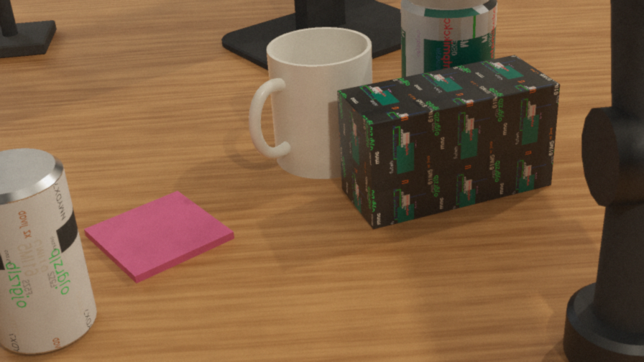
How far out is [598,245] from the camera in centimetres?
64.5

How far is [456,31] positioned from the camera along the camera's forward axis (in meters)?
0.715

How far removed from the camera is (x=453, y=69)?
71.1 cm

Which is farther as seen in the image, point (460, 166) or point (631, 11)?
point (460, 166)

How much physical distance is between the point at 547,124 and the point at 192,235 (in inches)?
11.42

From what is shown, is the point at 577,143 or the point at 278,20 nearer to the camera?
the point at 577,143

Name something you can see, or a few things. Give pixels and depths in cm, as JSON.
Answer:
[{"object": "mug", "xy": [309, 97], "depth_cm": 71.5}, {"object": "tile", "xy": [158, 235], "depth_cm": 67.7}, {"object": "box", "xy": [446, 138], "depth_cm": 66.3}, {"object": "can", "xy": [40, 257], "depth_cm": 53.6}]

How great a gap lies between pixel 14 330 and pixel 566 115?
53.1cm

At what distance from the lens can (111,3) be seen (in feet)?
3.932

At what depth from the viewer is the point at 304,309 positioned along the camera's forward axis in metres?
0.599

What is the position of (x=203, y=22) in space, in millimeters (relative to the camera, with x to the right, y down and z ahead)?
(-150, -201, 1113)

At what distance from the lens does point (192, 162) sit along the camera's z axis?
0.790 m

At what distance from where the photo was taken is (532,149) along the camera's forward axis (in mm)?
696

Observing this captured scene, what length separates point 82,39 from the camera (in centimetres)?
108.4

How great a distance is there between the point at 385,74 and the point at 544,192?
0.920ft

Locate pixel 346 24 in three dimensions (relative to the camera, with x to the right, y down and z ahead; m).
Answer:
(0.029, -0.188, 1.051)

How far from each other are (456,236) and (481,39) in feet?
0.570

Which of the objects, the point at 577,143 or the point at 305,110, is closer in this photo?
the point at 305,110
